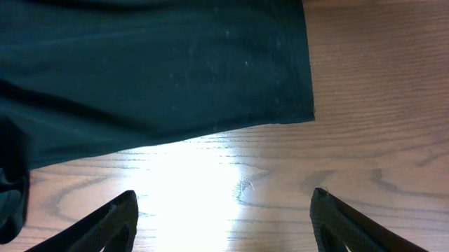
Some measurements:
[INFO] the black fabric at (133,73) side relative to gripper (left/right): left
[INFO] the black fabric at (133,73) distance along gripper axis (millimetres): 171
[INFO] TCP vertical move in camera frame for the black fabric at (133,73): up
